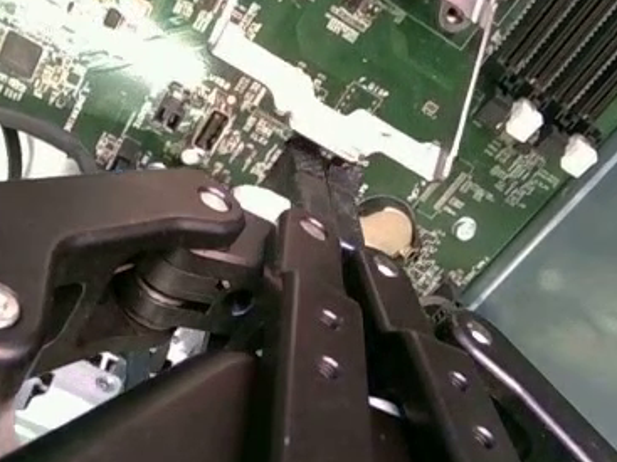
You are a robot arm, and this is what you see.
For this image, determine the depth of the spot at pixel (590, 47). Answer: 191 millimeters
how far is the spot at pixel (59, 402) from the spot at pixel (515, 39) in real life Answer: 152 millimeters
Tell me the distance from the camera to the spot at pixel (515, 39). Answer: 190 millimeters
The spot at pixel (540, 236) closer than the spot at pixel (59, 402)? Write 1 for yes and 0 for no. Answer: 0
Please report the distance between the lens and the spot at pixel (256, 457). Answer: 69 millimeters
